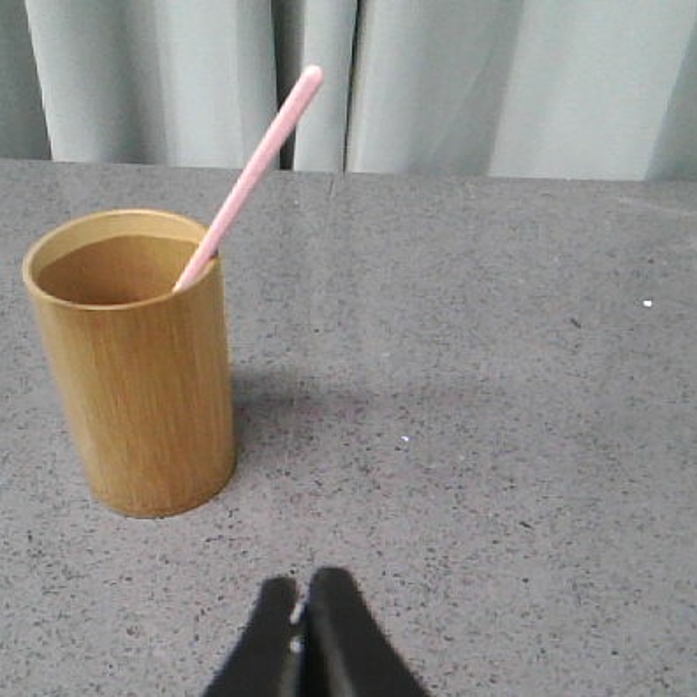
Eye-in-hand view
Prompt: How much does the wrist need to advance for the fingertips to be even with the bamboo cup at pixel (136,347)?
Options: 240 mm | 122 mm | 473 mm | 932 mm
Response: 240 mm

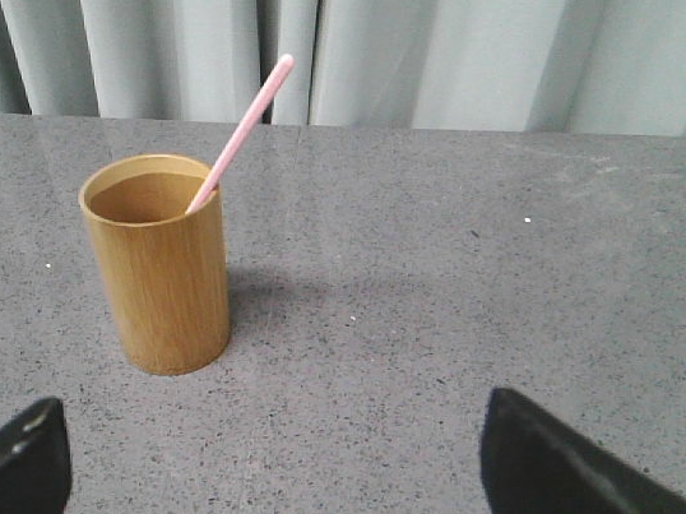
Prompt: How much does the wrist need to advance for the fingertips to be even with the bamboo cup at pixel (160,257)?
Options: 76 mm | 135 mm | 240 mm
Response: 240 mm

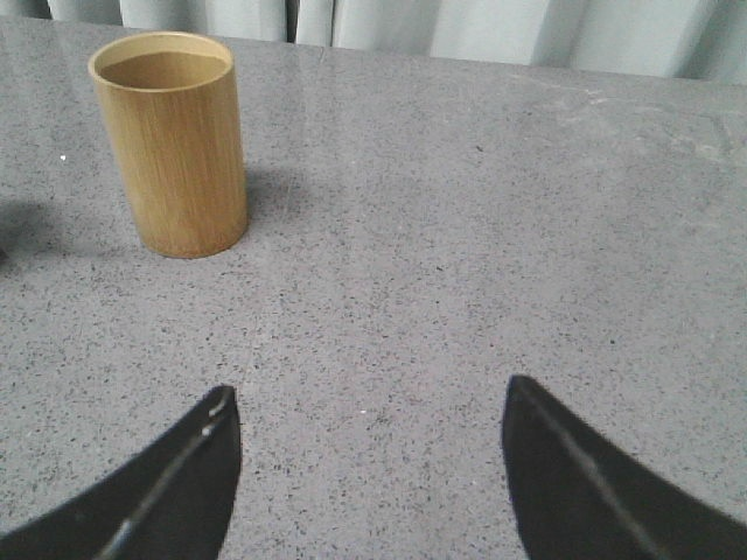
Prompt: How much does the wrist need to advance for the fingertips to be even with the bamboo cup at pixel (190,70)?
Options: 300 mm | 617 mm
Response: 300 mm

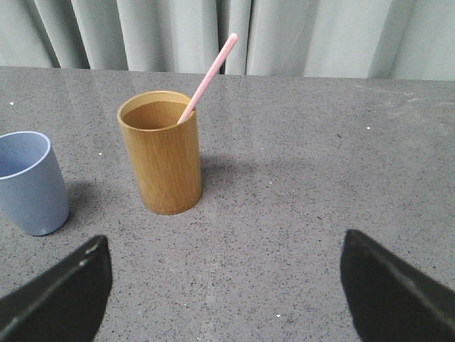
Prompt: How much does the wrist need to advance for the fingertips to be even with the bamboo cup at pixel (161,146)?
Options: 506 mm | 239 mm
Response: 239 mm

